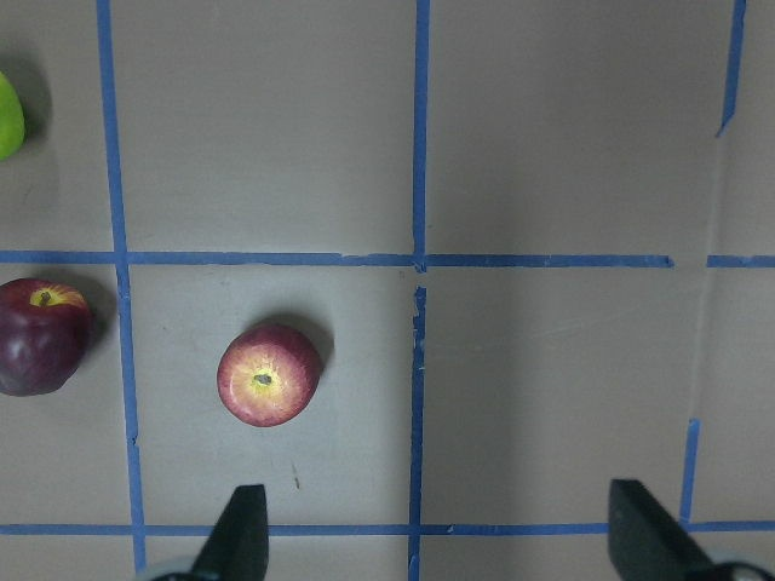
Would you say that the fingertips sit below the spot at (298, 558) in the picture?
No
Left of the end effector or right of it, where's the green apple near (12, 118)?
Left
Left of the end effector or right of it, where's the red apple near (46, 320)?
Left
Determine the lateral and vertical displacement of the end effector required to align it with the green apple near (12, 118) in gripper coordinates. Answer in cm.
28.3 centimeters left, 15.4 centimeters up
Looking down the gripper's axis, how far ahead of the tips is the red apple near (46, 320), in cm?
24.8 centimeters
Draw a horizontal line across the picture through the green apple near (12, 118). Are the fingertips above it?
No
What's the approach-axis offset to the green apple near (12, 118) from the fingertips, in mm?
254 millimeters
